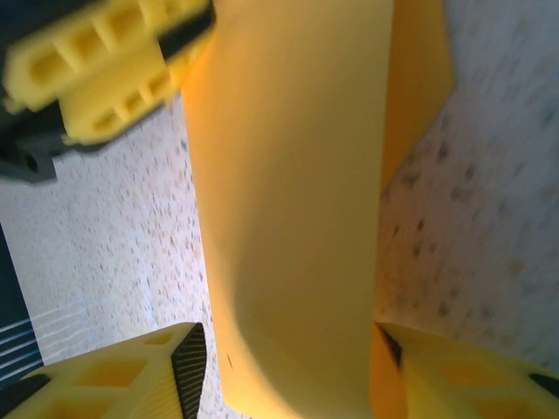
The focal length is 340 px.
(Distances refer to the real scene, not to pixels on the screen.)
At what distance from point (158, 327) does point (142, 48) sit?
0.534 ft

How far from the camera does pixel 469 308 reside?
0.271ft

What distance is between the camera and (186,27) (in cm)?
10.8

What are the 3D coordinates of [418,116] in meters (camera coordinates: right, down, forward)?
(0.032, -0.023, 0.080)

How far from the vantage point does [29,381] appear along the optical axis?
6.1cm

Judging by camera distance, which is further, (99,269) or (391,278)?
(99,269)

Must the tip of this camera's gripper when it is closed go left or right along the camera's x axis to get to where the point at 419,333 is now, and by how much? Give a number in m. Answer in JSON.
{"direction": "right", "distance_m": 0.031}

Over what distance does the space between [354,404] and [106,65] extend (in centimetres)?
12.8

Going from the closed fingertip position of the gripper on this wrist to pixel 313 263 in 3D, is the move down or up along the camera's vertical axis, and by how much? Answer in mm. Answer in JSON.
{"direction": "up", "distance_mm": 19}

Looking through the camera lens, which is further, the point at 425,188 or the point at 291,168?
the point at 291,168

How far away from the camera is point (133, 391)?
5.8cm

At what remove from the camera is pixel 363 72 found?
85mm

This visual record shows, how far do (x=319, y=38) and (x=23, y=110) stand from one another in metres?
0.082

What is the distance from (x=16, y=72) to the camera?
0.079 m

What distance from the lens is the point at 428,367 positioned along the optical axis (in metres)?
0.065

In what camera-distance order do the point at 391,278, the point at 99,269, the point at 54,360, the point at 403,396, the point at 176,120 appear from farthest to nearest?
the point at 54,360, the point at 99,269, the point at 176,120, the point at 391,278, the point at 403,396

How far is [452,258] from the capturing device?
0.082 meters

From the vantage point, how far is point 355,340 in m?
0.102

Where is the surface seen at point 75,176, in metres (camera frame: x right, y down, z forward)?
(-0.149, -0.026, 0.246)

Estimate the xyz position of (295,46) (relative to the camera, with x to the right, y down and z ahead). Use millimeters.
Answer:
(4, -47, 96)

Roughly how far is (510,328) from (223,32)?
4.66 inches

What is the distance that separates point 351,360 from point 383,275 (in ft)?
0.098

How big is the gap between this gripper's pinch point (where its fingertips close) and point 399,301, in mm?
33

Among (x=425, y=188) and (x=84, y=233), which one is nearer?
(x=425, y=188)

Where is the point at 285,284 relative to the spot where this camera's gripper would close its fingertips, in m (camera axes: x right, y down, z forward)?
(0.000, -0.010, 0.025)

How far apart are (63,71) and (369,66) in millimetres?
79

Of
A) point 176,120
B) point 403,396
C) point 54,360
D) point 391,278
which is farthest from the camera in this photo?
point 54,360
